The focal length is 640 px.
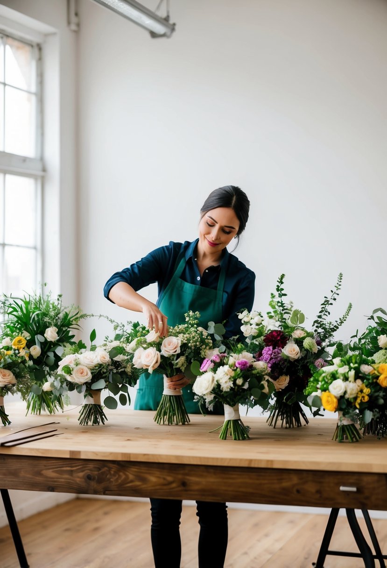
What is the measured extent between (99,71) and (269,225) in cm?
186

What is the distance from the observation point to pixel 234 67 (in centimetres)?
469

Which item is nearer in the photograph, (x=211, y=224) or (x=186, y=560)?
(x=211, y=224)

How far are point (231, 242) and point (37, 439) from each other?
101 inches

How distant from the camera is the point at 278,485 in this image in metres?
2.08

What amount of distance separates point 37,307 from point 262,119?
8.12ft

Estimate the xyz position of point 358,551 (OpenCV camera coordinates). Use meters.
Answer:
(0.98, 1.59, 3.79)

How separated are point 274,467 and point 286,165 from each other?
2925 millimetres

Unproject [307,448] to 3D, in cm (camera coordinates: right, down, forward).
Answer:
(40, 57, 222)

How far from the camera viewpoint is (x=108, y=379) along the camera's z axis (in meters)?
2.67

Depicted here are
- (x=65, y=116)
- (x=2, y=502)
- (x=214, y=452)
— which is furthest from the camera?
(x=65, y=116)

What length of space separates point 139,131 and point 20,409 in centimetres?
260

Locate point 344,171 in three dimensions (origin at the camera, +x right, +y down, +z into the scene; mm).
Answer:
(1055, -783, 4449)

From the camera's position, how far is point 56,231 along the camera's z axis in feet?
16.3

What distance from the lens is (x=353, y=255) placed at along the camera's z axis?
4418 millimetres

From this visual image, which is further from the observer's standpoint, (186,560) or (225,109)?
(225,109)

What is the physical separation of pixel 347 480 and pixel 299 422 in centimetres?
69

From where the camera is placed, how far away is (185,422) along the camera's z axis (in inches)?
107

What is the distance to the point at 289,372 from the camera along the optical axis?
2.59 metres

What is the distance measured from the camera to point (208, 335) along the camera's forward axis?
2.69 metres

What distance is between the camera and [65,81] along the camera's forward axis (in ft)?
16.4

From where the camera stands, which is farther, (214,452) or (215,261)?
(215,261)

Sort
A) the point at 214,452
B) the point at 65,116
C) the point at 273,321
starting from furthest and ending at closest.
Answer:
the point at 65,116 → the point at 273,321 → the point at 214,452
